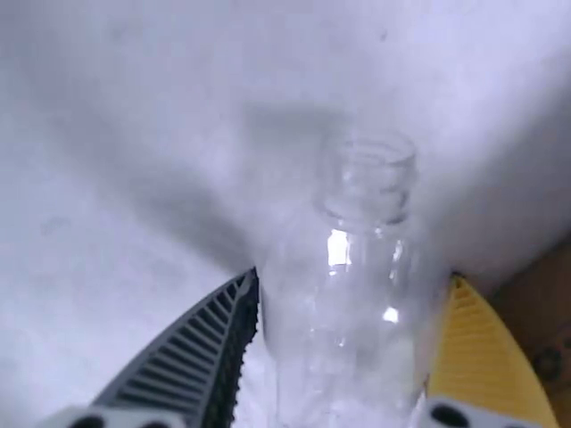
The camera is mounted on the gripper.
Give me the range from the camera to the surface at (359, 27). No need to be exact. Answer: Its depth is about 8cm.
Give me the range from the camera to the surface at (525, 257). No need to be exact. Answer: Its depth is about 11cm.
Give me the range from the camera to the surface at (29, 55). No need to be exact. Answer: Its depth is about 8cm.
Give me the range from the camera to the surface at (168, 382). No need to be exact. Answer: Its depth is about 9cm.
